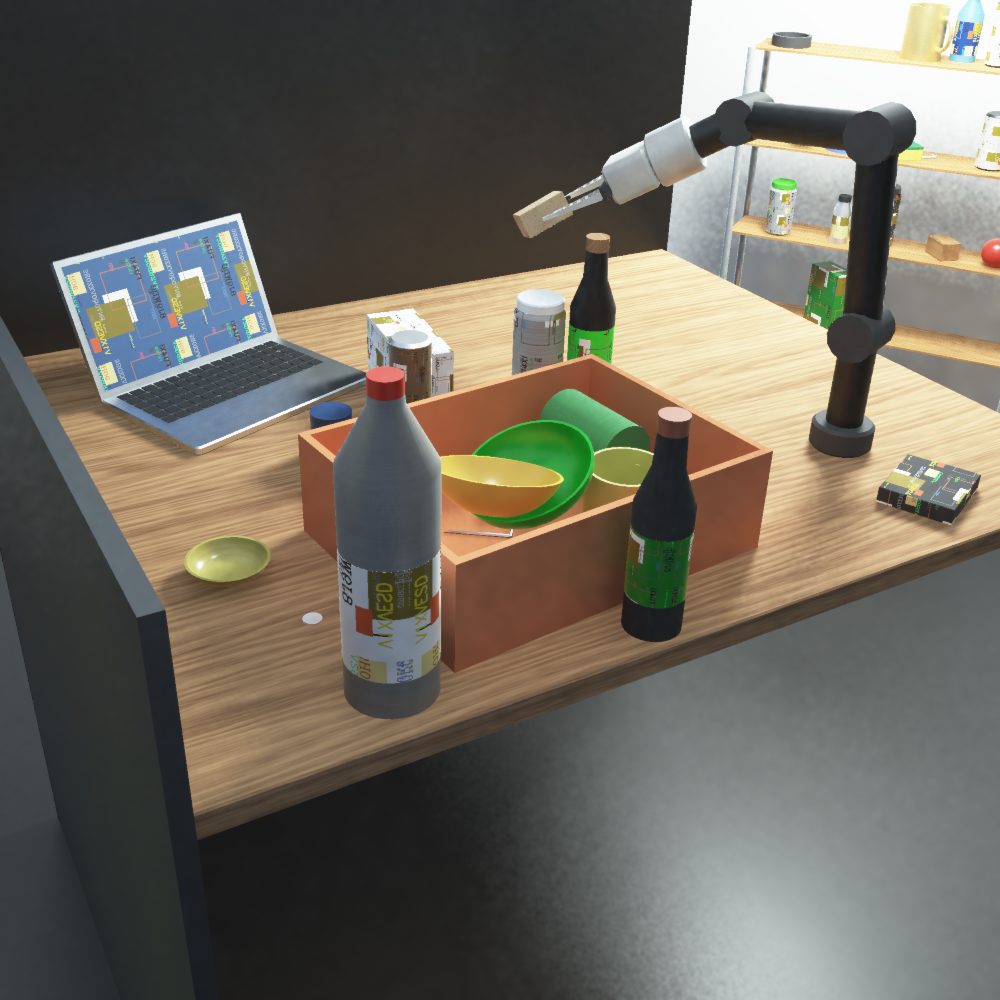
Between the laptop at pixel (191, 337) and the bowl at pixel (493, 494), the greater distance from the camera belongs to the laptop.
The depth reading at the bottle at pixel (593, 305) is one hundred fifty-two centimetres.
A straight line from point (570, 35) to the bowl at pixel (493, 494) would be one hundred eight centimetres long.
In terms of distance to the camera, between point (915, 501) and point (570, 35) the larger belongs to point (570, 35).
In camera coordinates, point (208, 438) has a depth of one hundred forty-seven centimetres.
